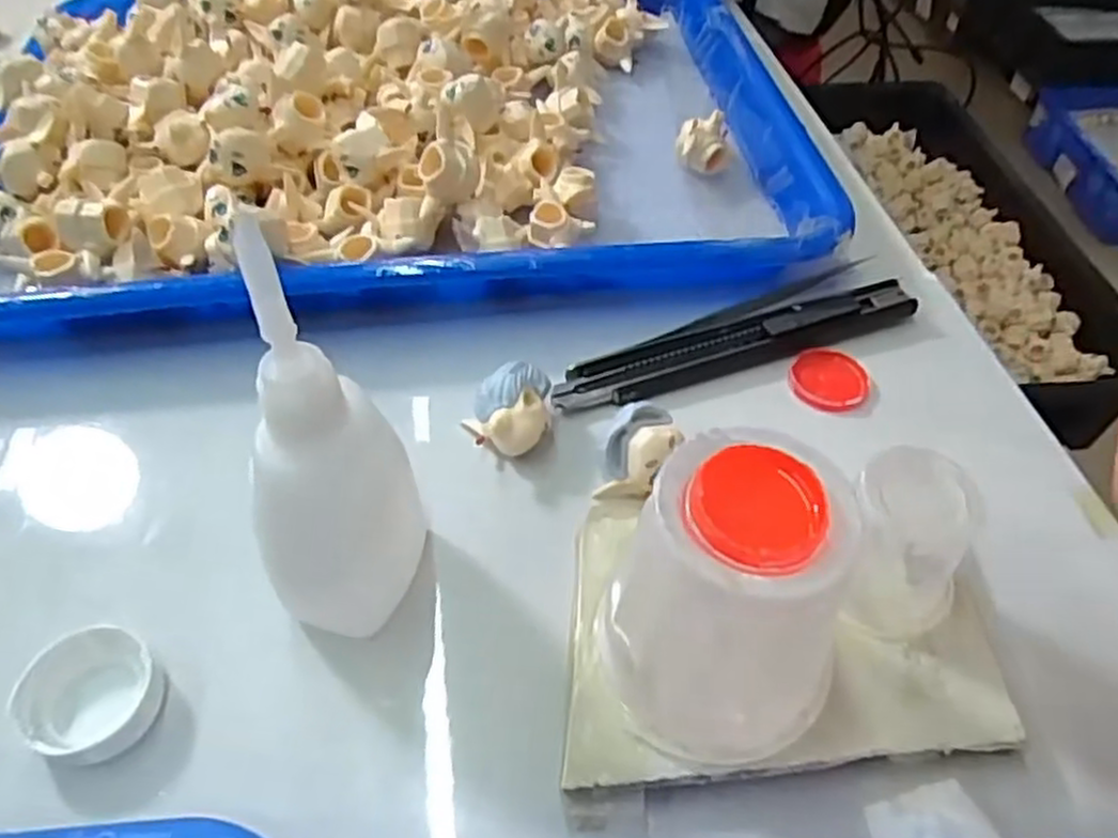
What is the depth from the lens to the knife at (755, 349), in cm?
26.9
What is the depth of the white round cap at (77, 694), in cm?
19.0
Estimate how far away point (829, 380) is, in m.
0.263
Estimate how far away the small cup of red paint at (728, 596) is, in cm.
16.8
